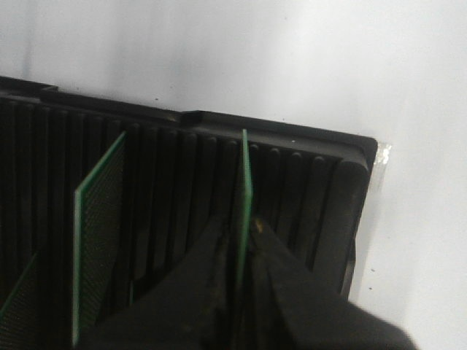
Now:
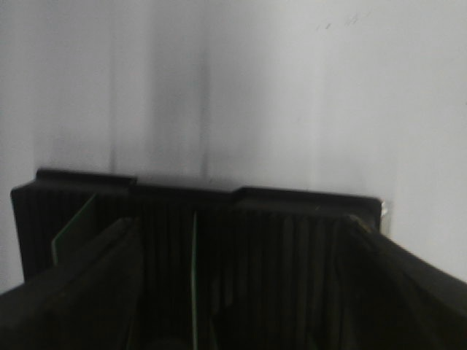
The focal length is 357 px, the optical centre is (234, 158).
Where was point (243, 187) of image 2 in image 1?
[199, 109]
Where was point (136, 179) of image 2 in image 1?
[56, 86]
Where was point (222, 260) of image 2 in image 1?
[158, 200]
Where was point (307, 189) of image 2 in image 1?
[283, 120]
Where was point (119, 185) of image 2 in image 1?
[31, 93]
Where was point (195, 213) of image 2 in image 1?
[125, 131]
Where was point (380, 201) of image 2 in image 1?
[377, 143]
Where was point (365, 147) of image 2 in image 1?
[367, 68]
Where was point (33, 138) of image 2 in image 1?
out of view
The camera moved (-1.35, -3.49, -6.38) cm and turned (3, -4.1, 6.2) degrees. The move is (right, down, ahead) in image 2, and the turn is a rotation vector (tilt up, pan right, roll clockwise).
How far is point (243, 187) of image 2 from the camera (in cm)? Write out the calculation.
Same point in image 1: (199, 109)
Lens distortion: small
Without the rotation = (199, 109) rotated by (-3, 4.1, -6.2) degrees = (221, 131)
Parallax in y = 131 - 187 = -56 px
Pixels from centre = 131 - 158 = -27 px
Depth = (focal length * move down - pixels from centre * move ahead) / parallax = (357 * (-3.49) - (-27) * (-6.38)) / (-56) = (-1245.93 - 172.26) / (-56) = -1418.19 / (-56) = 25.3 cm
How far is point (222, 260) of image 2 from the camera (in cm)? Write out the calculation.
Same point in image 1: (158, 200)
Lens distortion: small
Without the rotation = (158, 200) rotated by (-3, 4.1, -6.2) degrees = (190, 225)
Parallax in y = 225 - 260 = -35 px
Pixels from centre = 225 - 158 = 67 px
Depth = (focal length * move down - pixels from centre * move ahead) / parallax = (357 * (-3.49) - 67 * (-6.38)) / (-35) = (-1245.93 - (-427.46)) / (-35) = -818.47 / (-35) = 23.4 cm
